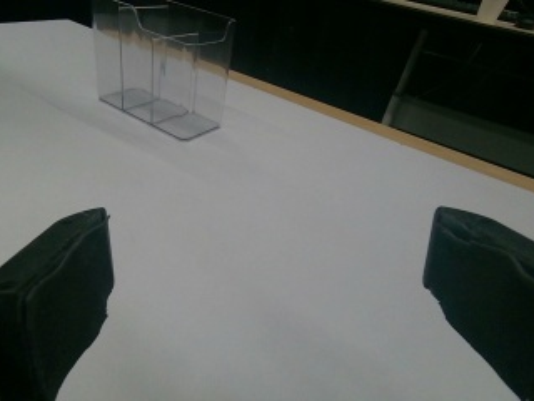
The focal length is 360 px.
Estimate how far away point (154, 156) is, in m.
0.309
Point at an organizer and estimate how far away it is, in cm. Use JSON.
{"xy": [162, 39], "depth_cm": 29.6}
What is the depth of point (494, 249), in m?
0.067
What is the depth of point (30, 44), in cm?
49.2
